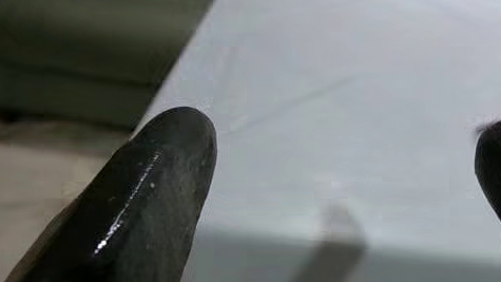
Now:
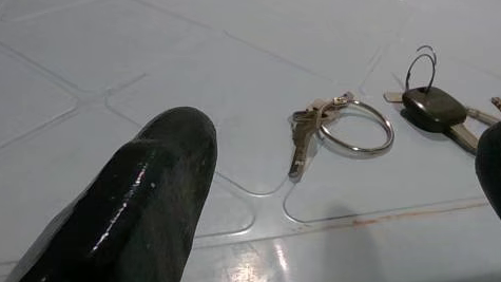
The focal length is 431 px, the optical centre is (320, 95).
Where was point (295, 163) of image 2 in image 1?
hidden
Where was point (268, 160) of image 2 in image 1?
hidden
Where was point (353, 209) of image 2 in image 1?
out of view
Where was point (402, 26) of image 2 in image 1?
out of view
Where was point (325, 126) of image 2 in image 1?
out of view
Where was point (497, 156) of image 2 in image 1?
on the gripper
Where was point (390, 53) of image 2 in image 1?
out of view
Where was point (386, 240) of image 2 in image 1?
out of view
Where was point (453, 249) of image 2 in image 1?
out of view
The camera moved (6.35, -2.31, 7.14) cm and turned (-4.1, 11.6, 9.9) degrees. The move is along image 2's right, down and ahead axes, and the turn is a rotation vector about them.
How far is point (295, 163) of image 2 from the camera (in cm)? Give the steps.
In image 1: hidden, so can't triangulate
Depth by eye ≈ 19.0 cm
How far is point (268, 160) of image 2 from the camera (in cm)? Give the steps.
In image 1: hidden, so can't triangulate
Depth by eye ≈ 19.0 cm
